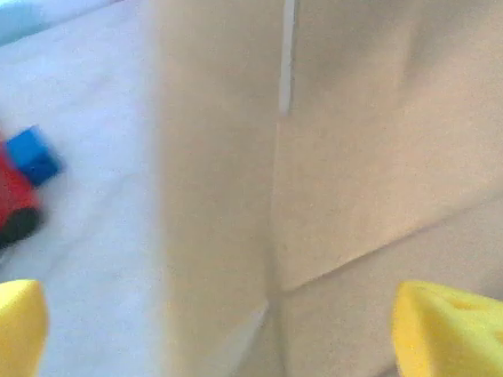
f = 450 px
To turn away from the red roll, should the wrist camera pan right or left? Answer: right
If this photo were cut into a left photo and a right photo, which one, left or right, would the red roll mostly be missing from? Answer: right
